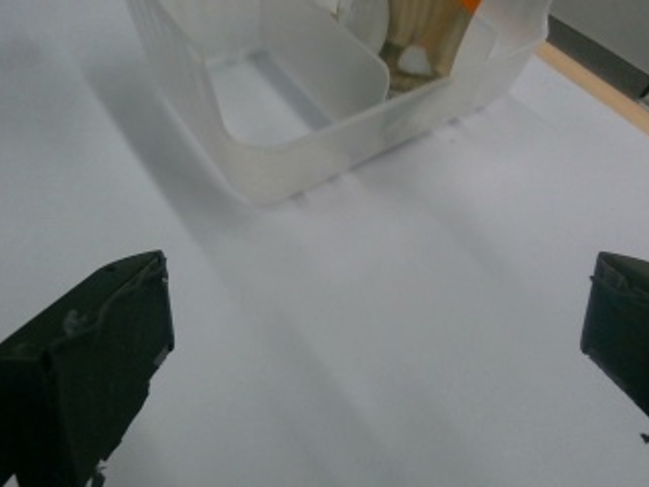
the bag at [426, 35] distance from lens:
8.5 inches
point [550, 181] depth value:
10.6 inches
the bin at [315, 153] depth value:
8.4 inches
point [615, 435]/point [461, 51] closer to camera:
Point [615, 435]
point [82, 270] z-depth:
8.4 inches
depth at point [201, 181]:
9.7 inches
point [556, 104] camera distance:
12.3 inches
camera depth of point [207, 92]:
7.4 inches
